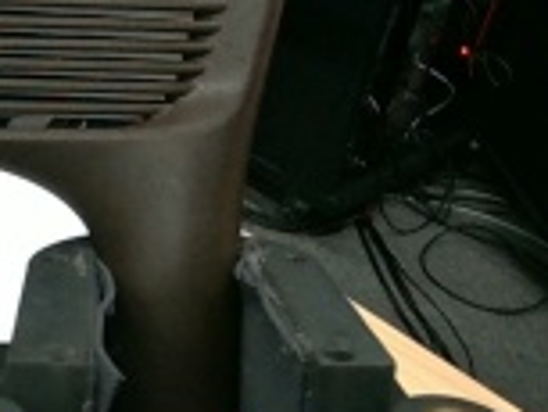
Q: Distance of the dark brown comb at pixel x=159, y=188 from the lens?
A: 8.2 centimetres
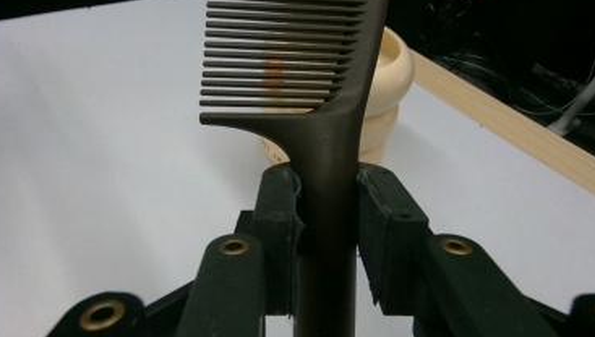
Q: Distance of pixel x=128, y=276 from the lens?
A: 20.8 centimetres
